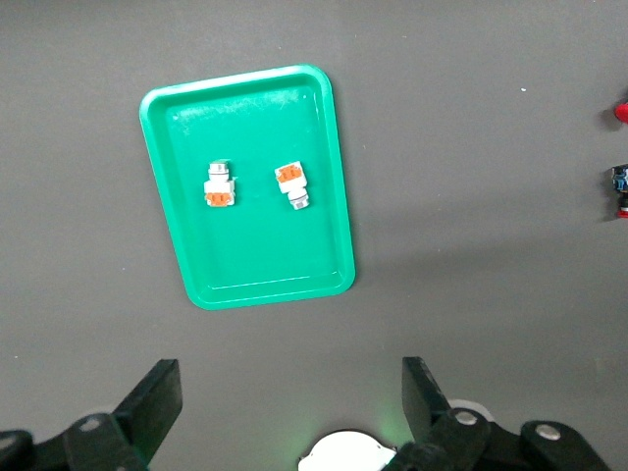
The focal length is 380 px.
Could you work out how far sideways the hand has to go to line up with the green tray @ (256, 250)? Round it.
3 inches to the left
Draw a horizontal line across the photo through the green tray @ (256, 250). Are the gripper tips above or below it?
below
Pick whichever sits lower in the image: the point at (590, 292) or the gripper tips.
the gripper tips
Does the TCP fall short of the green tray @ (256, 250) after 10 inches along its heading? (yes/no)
yes
